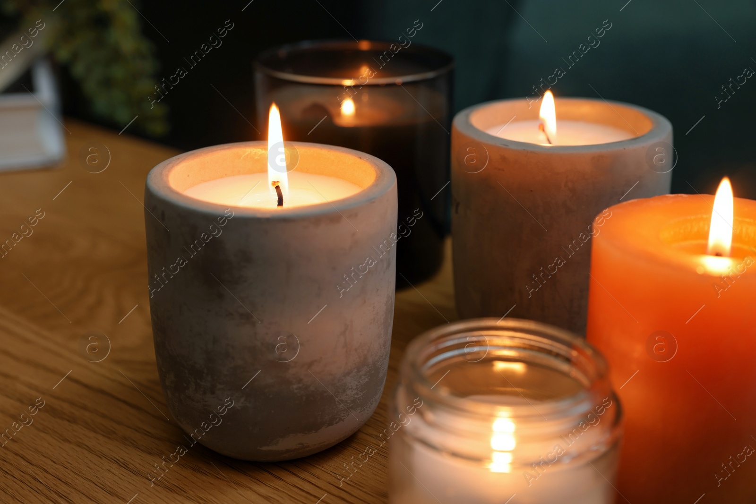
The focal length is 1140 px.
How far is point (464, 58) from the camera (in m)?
0.579
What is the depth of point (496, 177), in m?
0.406
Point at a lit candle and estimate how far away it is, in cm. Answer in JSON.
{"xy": [271, 292], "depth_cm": 33.9}
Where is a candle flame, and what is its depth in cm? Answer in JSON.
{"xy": [276, 155], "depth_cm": 38.2}
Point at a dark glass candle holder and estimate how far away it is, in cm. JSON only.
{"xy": [375, 125], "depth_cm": 45.9}
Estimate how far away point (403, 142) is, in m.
0.465
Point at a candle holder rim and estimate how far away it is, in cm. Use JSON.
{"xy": [308, 211], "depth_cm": 33.6}
